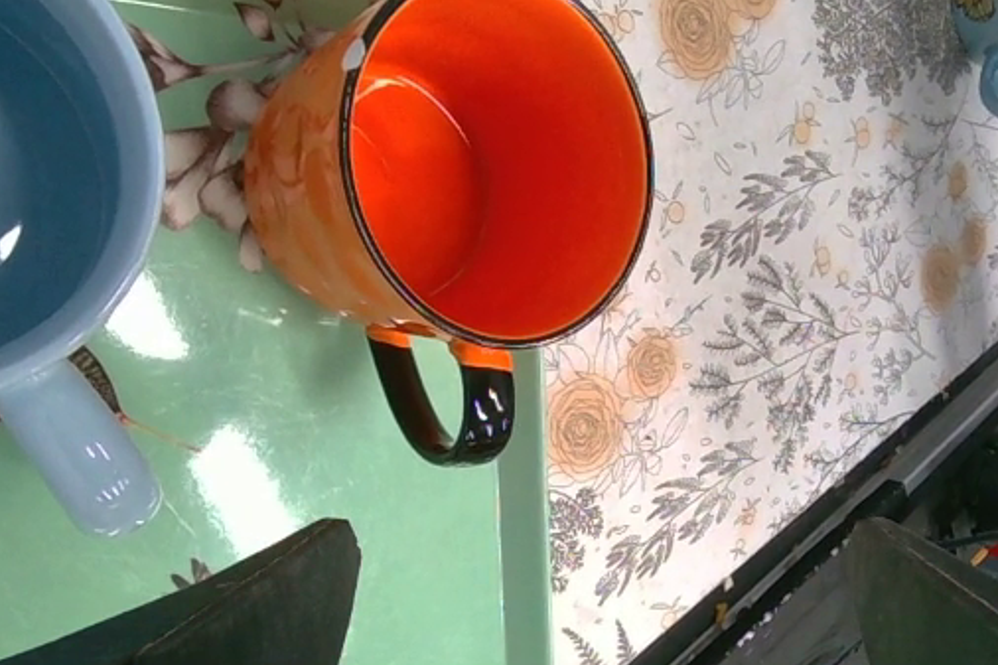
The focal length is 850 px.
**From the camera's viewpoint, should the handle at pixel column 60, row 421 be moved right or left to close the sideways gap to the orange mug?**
right

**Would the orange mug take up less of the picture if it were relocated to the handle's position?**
no

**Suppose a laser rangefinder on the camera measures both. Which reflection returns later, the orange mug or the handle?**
the orange mug

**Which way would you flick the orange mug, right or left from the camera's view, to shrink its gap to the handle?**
left

